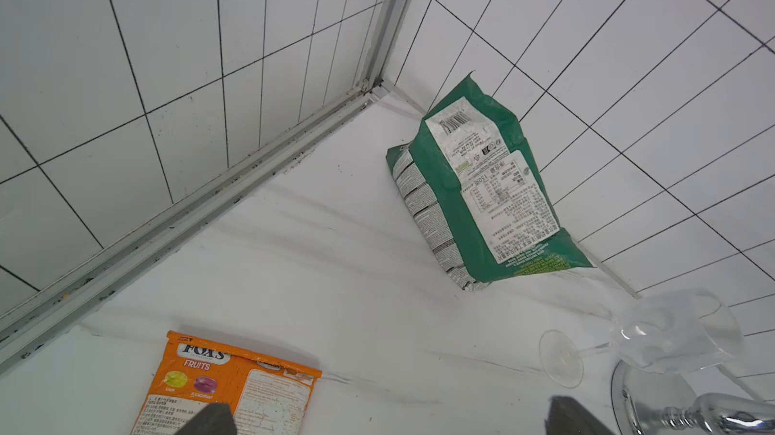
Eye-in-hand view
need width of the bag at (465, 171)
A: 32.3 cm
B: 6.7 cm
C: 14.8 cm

C: 14.8 cm

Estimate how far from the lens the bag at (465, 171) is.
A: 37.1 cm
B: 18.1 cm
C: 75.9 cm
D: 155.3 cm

A: 37.1 cm

